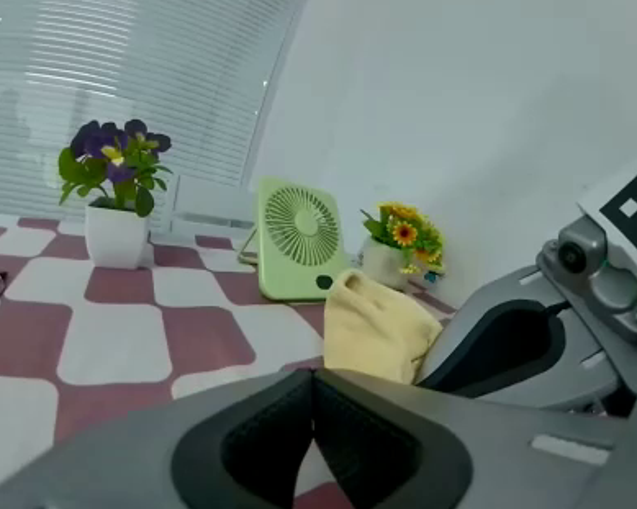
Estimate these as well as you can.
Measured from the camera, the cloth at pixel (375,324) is 14.2 cm away.
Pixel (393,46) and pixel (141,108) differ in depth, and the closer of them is pixel (141,108).
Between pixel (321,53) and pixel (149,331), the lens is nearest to pixel (149,331).
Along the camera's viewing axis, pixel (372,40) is 72.1 cm out.
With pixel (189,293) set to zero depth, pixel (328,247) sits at 10.0 cm.
